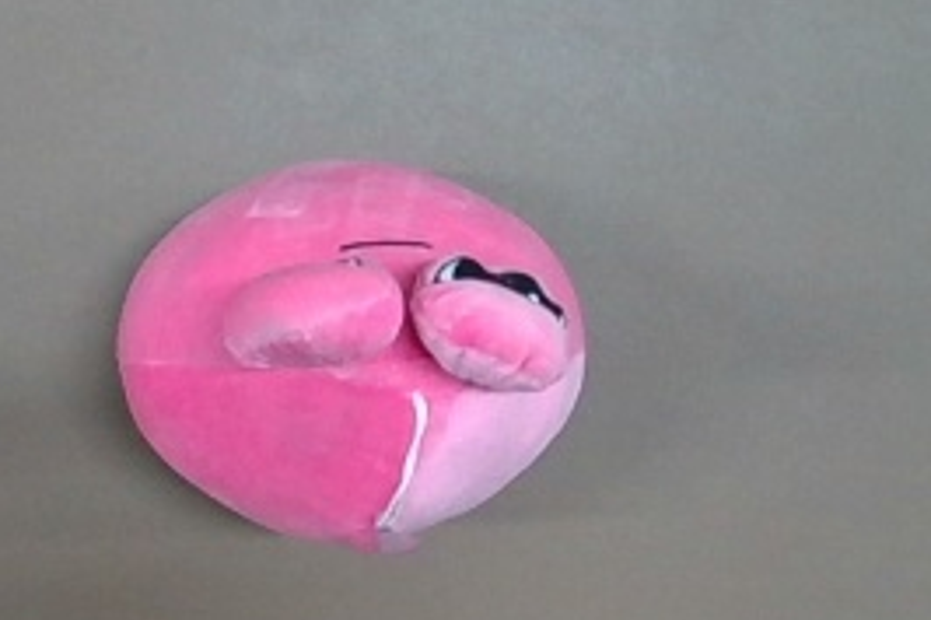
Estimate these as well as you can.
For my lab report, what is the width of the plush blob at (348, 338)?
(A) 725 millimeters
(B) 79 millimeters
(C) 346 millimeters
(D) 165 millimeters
D
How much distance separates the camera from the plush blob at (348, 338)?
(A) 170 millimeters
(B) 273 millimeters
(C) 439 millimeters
C
